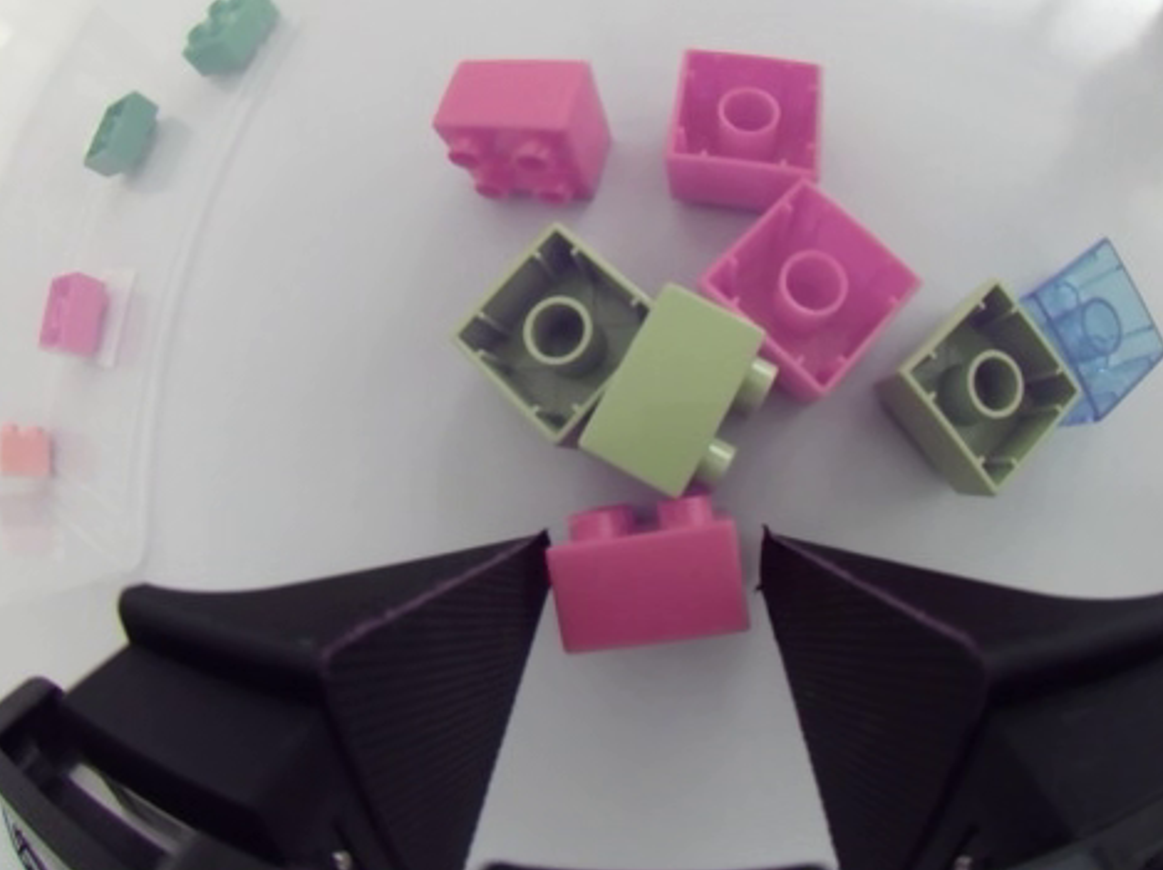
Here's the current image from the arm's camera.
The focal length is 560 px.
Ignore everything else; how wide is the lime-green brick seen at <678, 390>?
0.019 meters
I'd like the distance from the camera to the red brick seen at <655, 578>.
0.092 meters from the camera.
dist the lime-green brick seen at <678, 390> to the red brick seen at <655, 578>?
0.032 meters or so.
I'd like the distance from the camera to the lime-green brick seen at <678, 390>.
0.092 meters, roughly.
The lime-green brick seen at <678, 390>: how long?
Maybe 0.032 meters.
